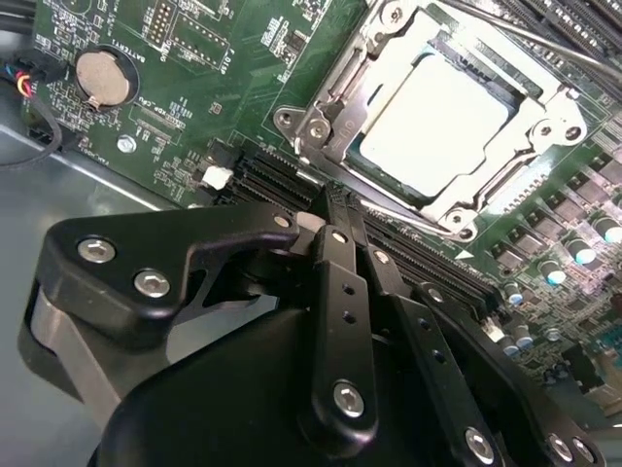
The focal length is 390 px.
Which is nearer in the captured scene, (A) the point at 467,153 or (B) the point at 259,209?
(B) the point at 259,209

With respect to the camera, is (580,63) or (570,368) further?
(570,368)

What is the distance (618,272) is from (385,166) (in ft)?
0.41

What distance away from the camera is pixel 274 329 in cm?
7.9

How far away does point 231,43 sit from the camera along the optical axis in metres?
0.14

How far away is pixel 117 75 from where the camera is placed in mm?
142

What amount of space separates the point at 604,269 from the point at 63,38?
0.25 m

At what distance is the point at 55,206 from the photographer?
15.0 cm

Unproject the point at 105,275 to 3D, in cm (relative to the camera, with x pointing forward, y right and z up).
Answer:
(6.6, -3.5, -0.8)

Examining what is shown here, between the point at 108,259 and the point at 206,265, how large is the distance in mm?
24

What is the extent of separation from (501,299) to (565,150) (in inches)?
2.89

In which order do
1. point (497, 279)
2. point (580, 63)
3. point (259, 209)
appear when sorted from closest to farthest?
point (259, 209) < point (580, 63) < point (497, 279)

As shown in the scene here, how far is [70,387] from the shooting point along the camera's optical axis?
75 millimetres

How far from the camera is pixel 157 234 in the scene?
81 mm

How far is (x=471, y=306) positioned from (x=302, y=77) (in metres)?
0.13

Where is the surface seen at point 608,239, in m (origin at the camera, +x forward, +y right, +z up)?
(0.159, 0.125, -0.003)

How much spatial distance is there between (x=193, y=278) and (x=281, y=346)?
0.03 meters

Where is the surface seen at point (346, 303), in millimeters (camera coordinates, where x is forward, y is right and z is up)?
(87, 8, -16)

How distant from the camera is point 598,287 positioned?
183 mm

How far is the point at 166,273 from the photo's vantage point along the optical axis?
0.07 meters

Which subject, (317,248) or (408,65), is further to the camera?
(408,65)

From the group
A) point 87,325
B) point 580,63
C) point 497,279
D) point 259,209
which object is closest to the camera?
point 87,325

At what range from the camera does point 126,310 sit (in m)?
0.06
